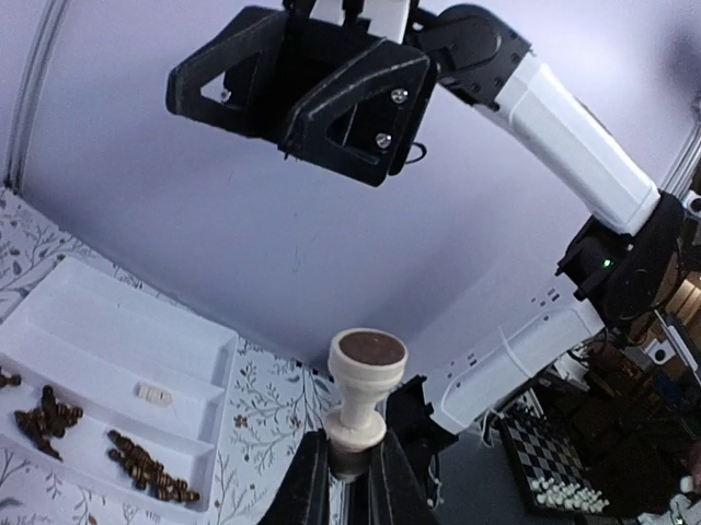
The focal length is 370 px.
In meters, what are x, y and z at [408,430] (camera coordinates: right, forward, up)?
(0.064, 0.363, -0.183)

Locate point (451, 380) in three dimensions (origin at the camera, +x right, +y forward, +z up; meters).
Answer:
(0.109, 0.367, -0.129)

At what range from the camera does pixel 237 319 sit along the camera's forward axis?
597 millimetres

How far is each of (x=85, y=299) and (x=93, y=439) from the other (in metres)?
0.203

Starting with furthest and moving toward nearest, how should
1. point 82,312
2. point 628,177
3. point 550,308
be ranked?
1. point 82,312
2. point 550,308
3. point 628,177

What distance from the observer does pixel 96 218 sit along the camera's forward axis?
1.744ft

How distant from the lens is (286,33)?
153mm

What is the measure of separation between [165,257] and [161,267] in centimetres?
2.2

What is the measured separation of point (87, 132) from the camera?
0.481 meters

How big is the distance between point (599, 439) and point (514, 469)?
98.68 inches

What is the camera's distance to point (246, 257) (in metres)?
0.553

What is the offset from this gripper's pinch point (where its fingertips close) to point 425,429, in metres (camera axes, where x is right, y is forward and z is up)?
(0.081, 0.264, -0.129)

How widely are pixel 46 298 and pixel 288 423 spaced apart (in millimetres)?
348

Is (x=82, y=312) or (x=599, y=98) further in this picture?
(x=599, y=98)

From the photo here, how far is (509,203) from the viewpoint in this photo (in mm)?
512

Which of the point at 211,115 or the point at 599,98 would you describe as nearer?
the point at 211,115

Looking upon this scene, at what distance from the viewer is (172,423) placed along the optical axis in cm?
34.6

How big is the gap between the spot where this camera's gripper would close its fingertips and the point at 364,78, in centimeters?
11.5

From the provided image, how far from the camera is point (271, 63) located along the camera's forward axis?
0.159 meters

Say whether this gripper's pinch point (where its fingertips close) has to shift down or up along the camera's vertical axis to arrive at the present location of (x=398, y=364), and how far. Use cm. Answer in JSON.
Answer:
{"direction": "up", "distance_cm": 3.1}

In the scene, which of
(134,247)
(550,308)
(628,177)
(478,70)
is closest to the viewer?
(478,70)

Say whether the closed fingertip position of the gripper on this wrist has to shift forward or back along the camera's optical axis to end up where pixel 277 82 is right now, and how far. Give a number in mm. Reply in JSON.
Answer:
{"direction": "forward", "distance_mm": 74}

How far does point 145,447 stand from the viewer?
303mm

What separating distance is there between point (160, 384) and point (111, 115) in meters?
0.408

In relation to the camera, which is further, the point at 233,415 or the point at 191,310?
the point at 191,310

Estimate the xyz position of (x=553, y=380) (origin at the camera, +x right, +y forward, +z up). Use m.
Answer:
(0.660, 1.029, -0.395)

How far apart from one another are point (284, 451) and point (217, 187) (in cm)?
36.7
